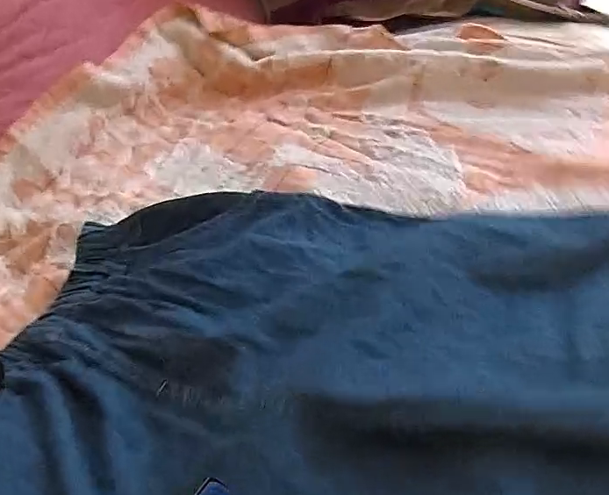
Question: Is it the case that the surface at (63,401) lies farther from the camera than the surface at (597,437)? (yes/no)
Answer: yes

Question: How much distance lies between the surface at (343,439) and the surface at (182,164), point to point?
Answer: around 33.4cm

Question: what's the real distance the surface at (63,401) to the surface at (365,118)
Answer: around 36.4cm

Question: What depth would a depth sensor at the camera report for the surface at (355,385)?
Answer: around 22.1cm

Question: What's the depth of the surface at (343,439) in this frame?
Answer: around 21.1cm

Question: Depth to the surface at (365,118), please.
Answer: around 49.8cm

